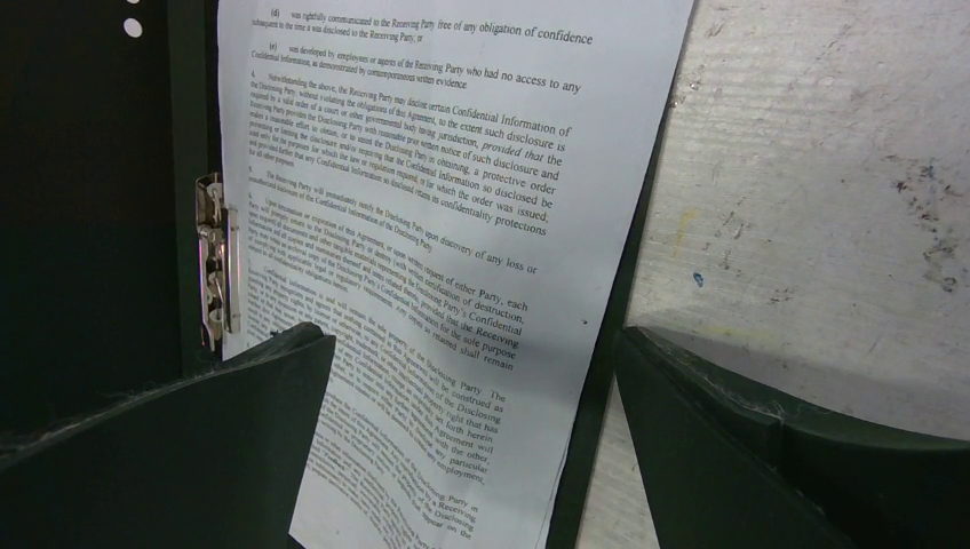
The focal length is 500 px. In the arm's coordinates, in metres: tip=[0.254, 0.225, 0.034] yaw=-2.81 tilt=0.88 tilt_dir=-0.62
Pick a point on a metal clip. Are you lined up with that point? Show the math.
Metal clip: at (216, 217)
Going straight down, the gripper lands at: (510, 317)
Offset right in the picture ≈ -0.174 m
Offset up in the picture ≈ 0.027 m
Picture right, in the arm's axes = (cos(yaw), sin(yaw)) = (cos(-2.81), sin(-2.81)) = (-0.946, -0.326)
Picture up, in the arm's axes = (-sin(yaw), cos(yaw)) = (0.326, -0.946)
Move = offset right · picture right + offset up · picture up = -0.174 · (-0.946, -0.326) + 0.027 · (0.326, -0.946) = (0.173, 0.031) m
Target = tip + move = (0.254, 0.225) + (0.173, 0.031) = (0.427, 0.256) m
Distance to move = √(0.173² + 0.031²) = 0.176 m
Lined up (within 0.02 m)? 0.176 ≥ 0.02, so no
